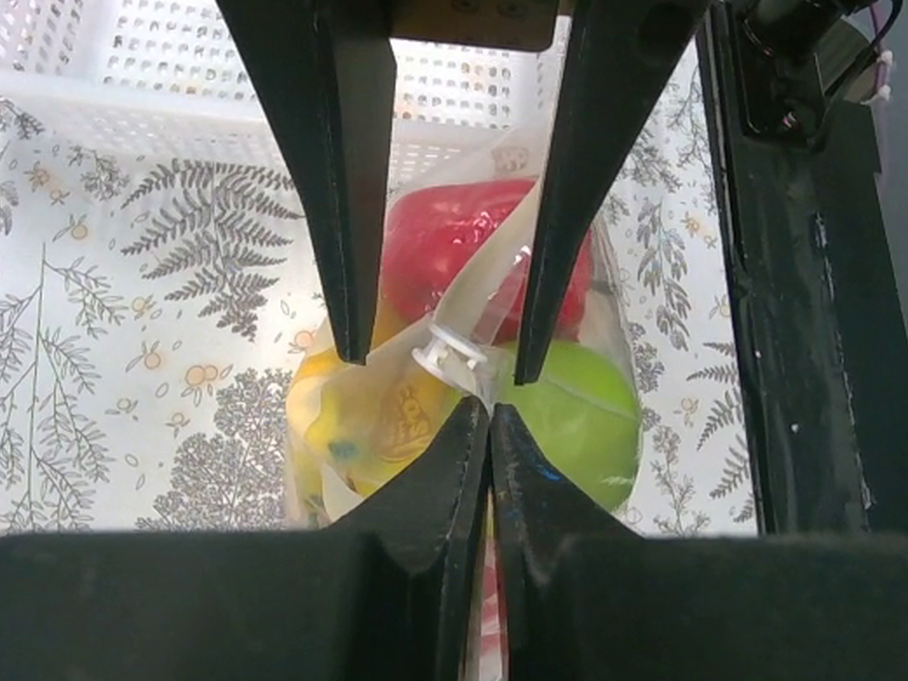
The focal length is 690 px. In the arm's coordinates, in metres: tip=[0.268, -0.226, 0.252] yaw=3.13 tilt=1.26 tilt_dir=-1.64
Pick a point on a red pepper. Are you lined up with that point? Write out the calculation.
Red pepper: at (436, 227)
Where the gripper would land if lowered straight down: (406, 525)
Offset right in the picture ≈ -0.005 m (as if seen from straight overhead; perspective puts the point's pixel right of the landing spot)
Offset up in the picture ≈ 0.096 m
Picture right, in the arm's axes = (cos(yaw), sin(yaw)) = (cos(3.13), sin(3.13)) = (-1.000, 0.012)
Picture up, in the arm's axes = (-sin(yaw), cos(yaw)) = (-0.012, -1.000)
Move = offset right × picture right + offset up × picture up = -0.005 × (-1.000, 0.012) + 0.096 × (-0.012, -1.000) = (0.004, -0.096) m
New position = tip + move = (0.268, -0.226) + (0.004, -0.096) = (0.272, -0.322) m
Length of the move = √(0.004² + (-0.096)²) = 0.096 m
Lined up (within 0.02 m)? 0.096 ≥ 0.02, so no
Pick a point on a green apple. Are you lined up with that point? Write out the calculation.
Green apple: at (581, 410)
Where the gripper would land if lowered straight down: (406, 525)
Offset right in the picture ≈ 0.044 m
Offset up in the picture ≈ 0.022 m
Picture right, in the arm's axes = (cos(yaw), sin(yaw)) = (cos(3.13), sin(3.13)) = (-1.000, 0.012)
Picture up, in the arm's axes = (-sin(yaw), cos(yaw)) = (-0.012, -1.000)
Move = offset right × picture right + offset up × picture up = 0.044 × (-1.000, 0.012) + 0.022 × (-0.012, -1.000) = (-0.044, -0.021) m
New position = tip + move = (0.268, -0.226) + (-0.044, -0.021) = (0.224, -0.247) m
Length of the move = √((-0.044)² + (-0.021)²) = 0.049 m
Lined up (within 0.02 m)? 0.049 ≥ 0.02, so no
